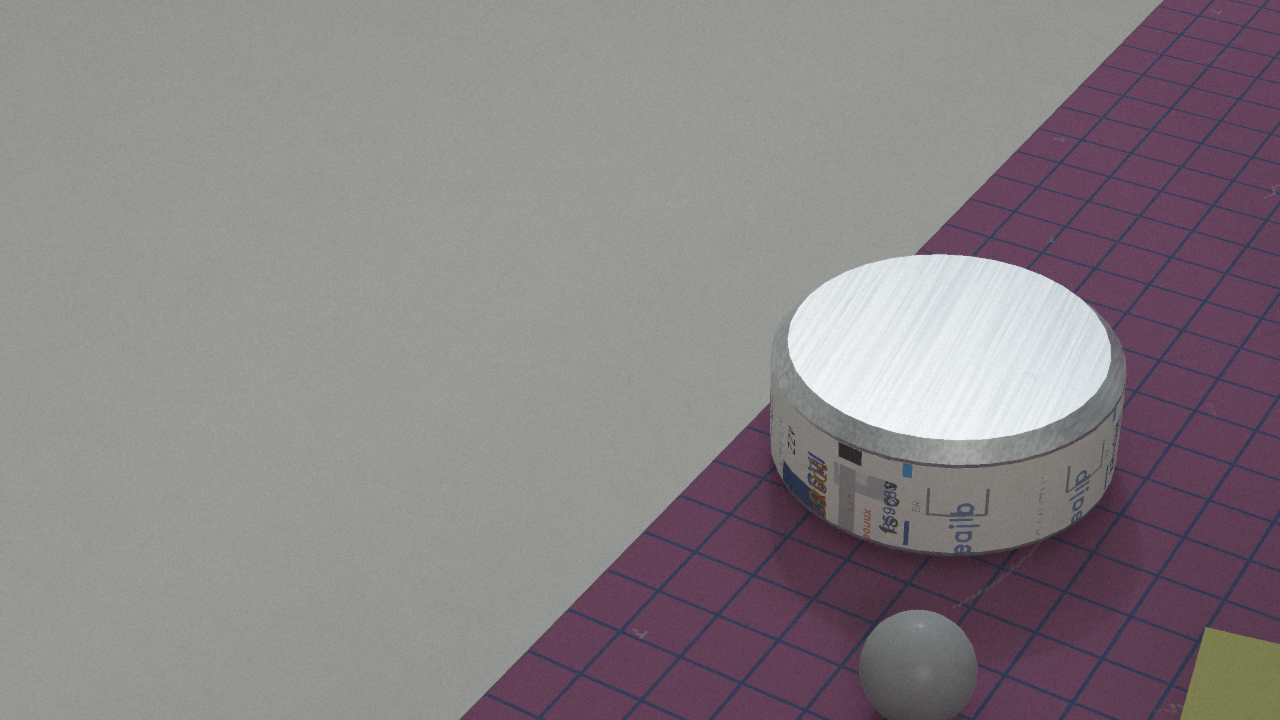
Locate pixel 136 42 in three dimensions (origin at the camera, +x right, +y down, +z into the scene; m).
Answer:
(-0.503, -0.317, 2.161)

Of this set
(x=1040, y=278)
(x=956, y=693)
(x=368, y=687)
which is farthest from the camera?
(x=368, y=687)

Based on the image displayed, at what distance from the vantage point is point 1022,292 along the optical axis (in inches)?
21.10

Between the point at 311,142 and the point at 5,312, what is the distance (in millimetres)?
345

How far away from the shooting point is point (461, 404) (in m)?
1.66

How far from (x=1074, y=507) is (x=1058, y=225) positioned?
0.459ft

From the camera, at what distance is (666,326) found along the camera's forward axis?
1731 mm

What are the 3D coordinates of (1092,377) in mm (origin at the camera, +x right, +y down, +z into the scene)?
(106, 4, 507)

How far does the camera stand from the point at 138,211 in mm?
1899

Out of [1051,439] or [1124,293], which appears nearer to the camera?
[1051,439]

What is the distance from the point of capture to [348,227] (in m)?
1.87

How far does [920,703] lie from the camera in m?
0.45

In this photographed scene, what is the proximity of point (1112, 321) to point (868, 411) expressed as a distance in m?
0.12

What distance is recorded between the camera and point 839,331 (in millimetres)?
525

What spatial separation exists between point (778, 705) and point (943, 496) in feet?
0.21

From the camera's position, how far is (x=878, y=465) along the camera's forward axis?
0.49m

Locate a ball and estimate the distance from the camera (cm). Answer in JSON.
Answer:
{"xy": [918, 667], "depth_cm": 44.9}

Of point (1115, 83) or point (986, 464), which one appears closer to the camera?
point (986, 464)
